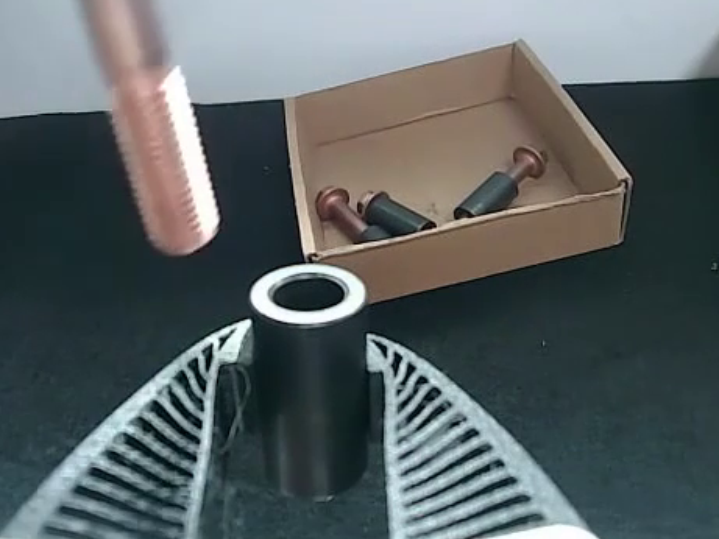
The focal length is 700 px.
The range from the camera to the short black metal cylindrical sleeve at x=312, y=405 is 4 in.
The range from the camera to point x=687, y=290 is 13 in.
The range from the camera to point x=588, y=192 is 14 in.
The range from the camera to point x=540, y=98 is 16 in.
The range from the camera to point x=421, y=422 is 4 in.
